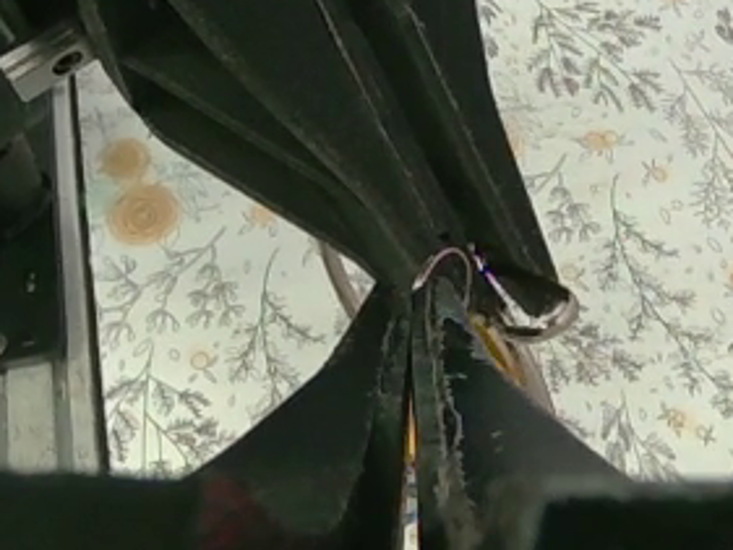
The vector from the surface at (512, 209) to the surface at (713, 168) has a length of 472 millimetres.
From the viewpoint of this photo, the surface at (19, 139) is 523 millimetres away.
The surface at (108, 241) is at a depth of 565 millimetres.
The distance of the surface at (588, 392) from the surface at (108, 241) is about 268 millimetres.
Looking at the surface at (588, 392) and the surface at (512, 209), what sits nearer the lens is the surface at (512, 209).
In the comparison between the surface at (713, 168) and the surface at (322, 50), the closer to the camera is the surface at (322, 50).
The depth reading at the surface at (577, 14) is 654 millimetres.
